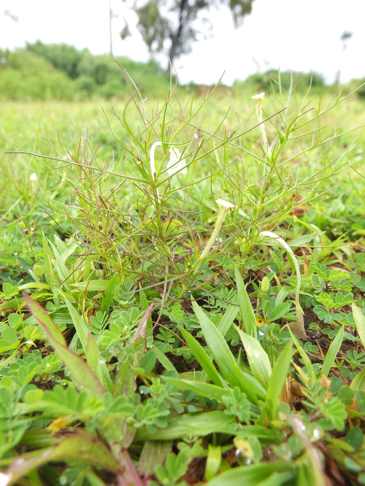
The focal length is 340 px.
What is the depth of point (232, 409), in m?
0.11
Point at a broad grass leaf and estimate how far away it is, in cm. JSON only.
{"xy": [64, 352], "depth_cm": 11.2}
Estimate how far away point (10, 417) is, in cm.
10.0
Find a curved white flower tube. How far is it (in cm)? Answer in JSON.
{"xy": [298, 308], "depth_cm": 14.5}
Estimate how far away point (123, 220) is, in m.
0.15
